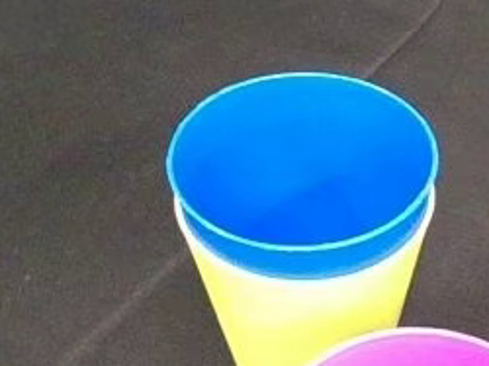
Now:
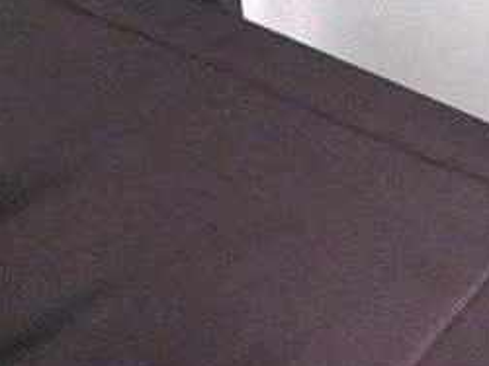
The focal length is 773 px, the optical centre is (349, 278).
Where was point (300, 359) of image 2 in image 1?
hidden
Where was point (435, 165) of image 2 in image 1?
out of view
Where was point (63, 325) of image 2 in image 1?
out of view
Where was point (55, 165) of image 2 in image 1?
out of view
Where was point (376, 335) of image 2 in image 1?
hidden
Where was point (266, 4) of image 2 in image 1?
out of view
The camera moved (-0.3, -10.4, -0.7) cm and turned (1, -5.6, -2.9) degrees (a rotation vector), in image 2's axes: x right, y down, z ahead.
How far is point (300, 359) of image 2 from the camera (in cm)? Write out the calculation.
Match in image 1: hidden, so can't triangulate
Estimated depth: about 35.3 cm
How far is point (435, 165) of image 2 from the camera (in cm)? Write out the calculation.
Match in image 1: out of view, so can't triangulate
Estimated depth: about 44.0 cm
